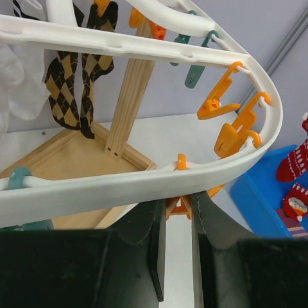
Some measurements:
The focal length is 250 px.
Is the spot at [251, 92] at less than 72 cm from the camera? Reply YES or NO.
NO

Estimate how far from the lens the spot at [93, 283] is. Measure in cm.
3.2 cm

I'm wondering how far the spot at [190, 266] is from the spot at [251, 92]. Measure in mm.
690 mm

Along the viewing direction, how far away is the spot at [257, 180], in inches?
31.0 in

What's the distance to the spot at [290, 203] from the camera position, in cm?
75.0 cm

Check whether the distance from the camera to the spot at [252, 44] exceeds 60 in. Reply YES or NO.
NO

